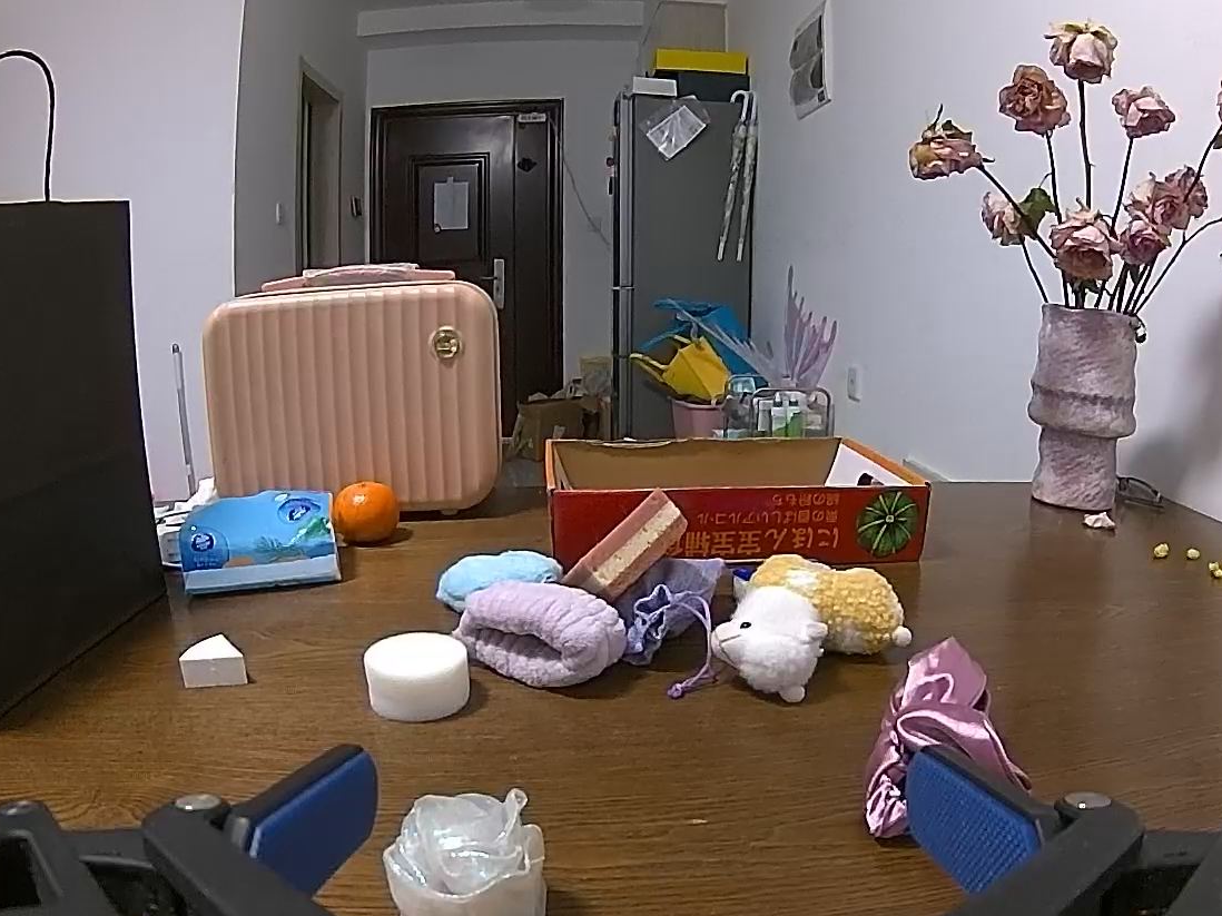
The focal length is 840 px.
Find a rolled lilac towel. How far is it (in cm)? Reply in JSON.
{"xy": [543, 632], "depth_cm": 47.1}
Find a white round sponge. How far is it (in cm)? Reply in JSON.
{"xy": [415, 677], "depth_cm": 44.0}
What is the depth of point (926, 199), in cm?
168.4
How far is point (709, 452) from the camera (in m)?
0.889
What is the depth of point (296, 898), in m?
0.073
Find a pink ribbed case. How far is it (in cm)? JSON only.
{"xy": [348, 393], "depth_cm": 77.3}
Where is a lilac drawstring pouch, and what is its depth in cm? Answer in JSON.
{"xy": [666, 610], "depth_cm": 49.9}
